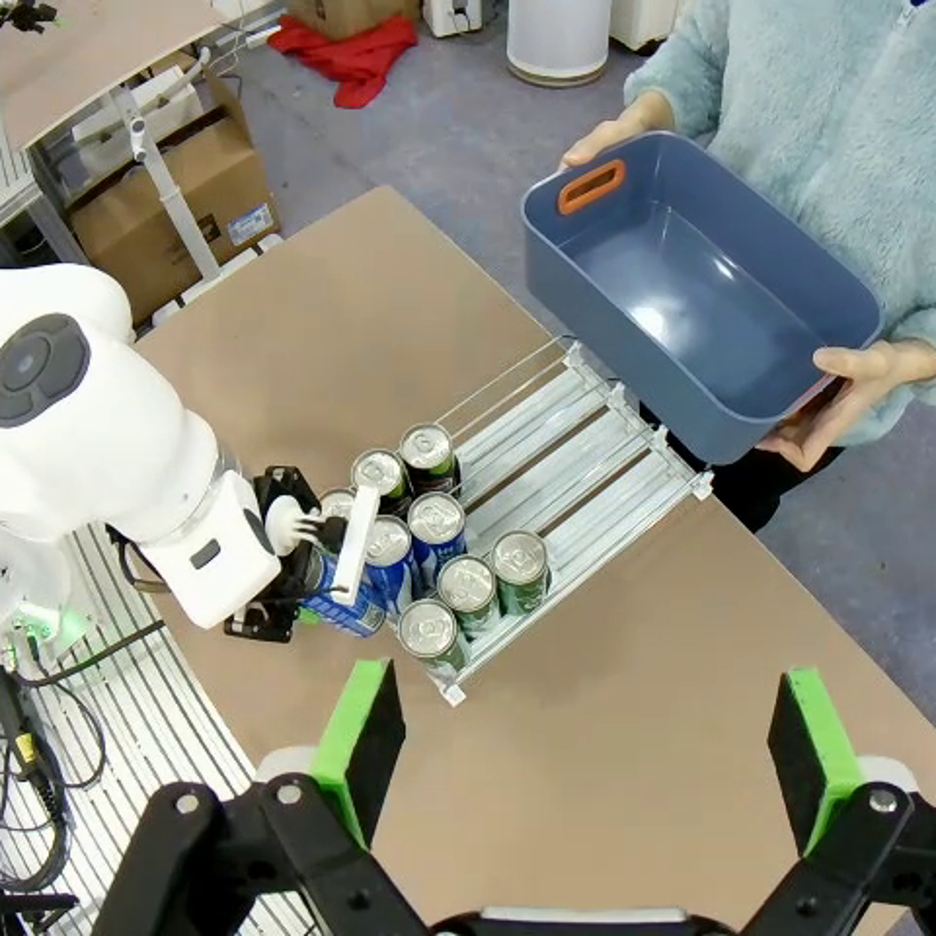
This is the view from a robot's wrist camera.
| grip width for the green can seen at (519,556) (centimetres) | 4.8 |
| real distance the blue can seen at (435,517) to the green can seen at (519,556) (centimetres) | 8.5 |
